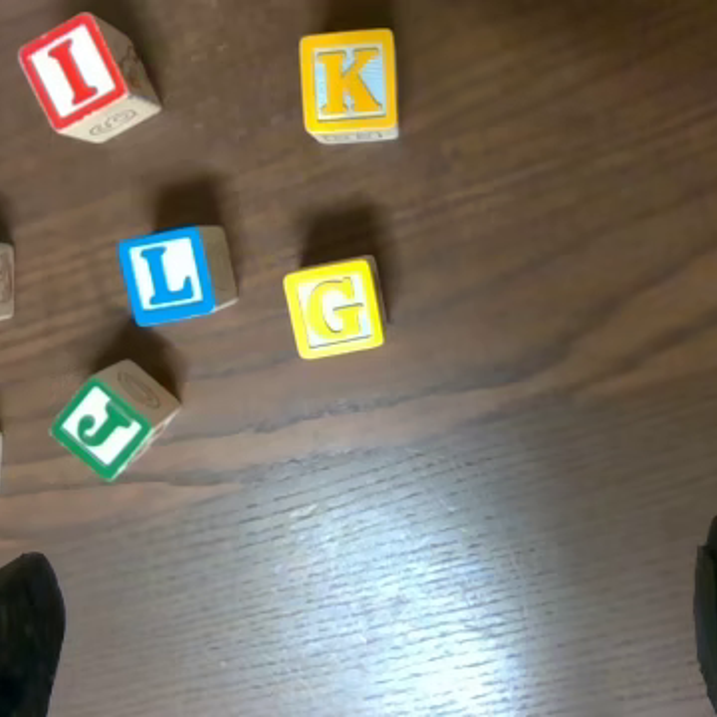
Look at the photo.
After turning this image a quarter turn counterclockwise, is the wooden cube near (80, 62) above or below the yellow block near (333, 289)? Answer: below
Suppose a grasp at the current spot misses the wooden cube near (80, 62). Seen from the camera, which side of the wooden cube near (80, 62) did the empty grasp land on, left or right? Answer: right
With scissors working up from the picture's bottom, which of the wooden cube near (80, 62) or the yellow block near (333, 289) do they reach first? Answer: the yellow block
If a waterline drawn on the image rose steadily from its bottom edge, which of the wooden cube near (80, 62) or the yellow block near (333, 289) would it reach last? Answer: the wooden cube
